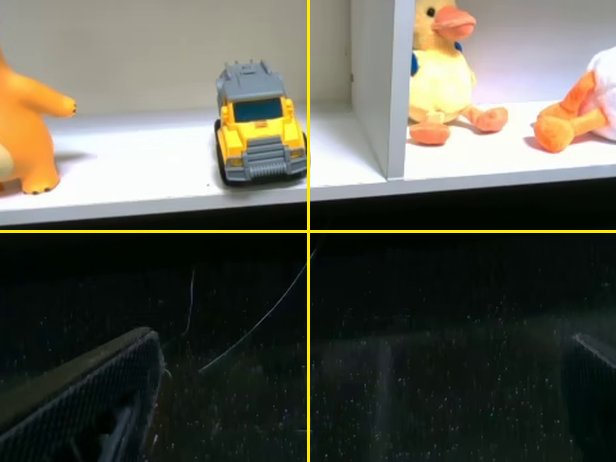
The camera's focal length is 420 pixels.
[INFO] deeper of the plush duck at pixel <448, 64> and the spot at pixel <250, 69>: The plush duck at pixel <448, 64>.
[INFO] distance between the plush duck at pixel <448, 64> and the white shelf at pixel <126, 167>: 27.4 cm.
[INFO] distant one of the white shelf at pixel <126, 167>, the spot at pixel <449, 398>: The white shelf at pixel <126, 167>.
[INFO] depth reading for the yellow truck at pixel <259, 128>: 27.6 cm.
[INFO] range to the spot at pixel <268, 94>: 27.1 cm.
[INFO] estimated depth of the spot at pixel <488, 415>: 23.8 cm.
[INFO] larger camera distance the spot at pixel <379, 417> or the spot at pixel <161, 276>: The spot at pixel <161, 276>.
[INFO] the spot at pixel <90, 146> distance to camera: 37.4 cm.
